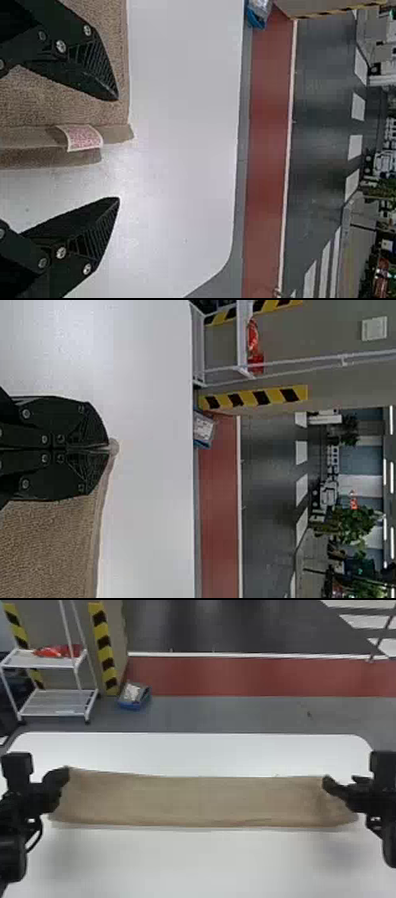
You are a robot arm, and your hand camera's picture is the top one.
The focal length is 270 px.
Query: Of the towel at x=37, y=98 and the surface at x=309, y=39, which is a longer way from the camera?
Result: The surface at x=309, y=39.
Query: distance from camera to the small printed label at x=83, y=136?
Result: 20.2 centimetres.
